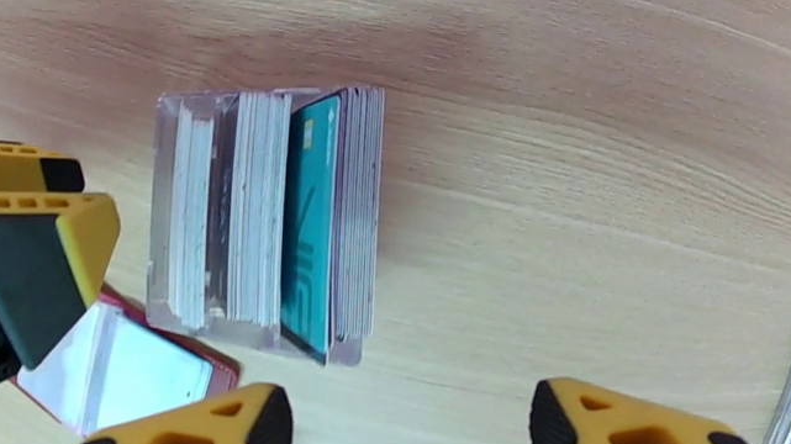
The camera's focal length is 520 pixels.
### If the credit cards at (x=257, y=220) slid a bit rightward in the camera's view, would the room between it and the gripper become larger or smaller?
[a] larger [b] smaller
[b]

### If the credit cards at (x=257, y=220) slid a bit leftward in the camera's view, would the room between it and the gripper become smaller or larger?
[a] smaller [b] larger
[b]

